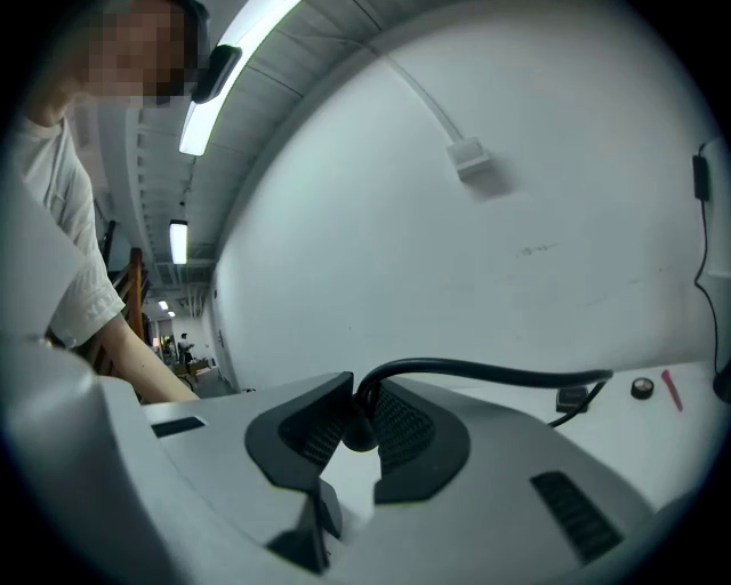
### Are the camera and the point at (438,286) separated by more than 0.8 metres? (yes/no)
no

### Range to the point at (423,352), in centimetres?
I'd say 45.6 centimetres.

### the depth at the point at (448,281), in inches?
Somewhere near 16.1 inches.

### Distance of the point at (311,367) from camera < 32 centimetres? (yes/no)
no

